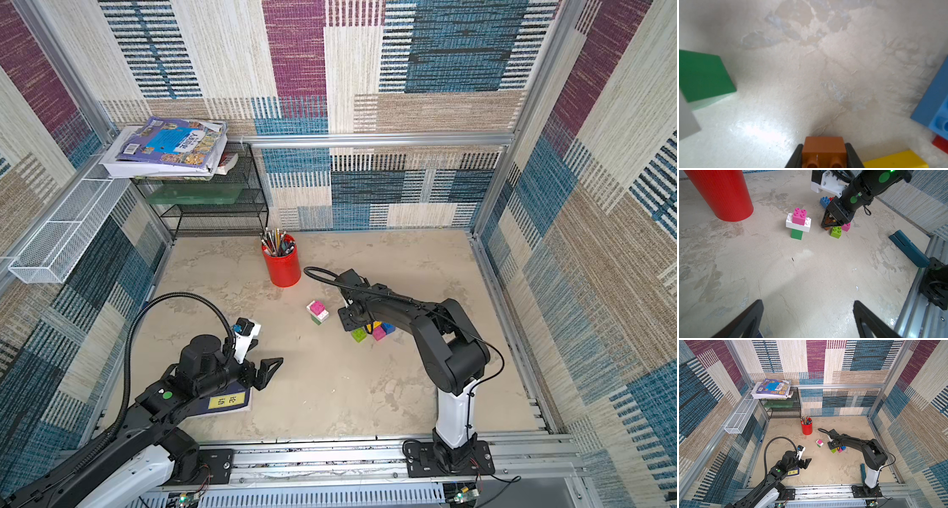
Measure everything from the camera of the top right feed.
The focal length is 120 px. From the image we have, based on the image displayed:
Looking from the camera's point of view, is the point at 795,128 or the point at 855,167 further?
the point at 795,128

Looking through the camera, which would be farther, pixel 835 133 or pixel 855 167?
pixel 835 133

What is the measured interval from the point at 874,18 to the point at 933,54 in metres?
0.06

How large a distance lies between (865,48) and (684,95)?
0.13 meters

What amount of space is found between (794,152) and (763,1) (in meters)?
0.11

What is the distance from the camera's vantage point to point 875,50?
99 millimetres

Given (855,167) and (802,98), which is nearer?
(855,167)

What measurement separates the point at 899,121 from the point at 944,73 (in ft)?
0.17

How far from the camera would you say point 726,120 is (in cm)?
11.4

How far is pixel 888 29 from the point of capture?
96 mm

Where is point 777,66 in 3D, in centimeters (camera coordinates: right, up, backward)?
(-3.0, 1.4, -10.6)

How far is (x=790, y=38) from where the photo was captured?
103 millimetres

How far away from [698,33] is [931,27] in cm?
19.8

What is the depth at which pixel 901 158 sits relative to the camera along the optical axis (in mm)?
97

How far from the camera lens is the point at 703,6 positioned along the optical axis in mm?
106

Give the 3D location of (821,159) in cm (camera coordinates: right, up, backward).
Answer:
(0.6, -4.6, -7.8)

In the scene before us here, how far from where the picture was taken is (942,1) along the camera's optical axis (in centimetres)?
9.1

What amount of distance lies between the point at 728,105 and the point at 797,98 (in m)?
0.06

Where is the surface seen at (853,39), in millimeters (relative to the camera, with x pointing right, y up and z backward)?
(34, 35, -99)

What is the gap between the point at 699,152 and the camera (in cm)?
11.9

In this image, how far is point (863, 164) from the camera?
4.18 inches
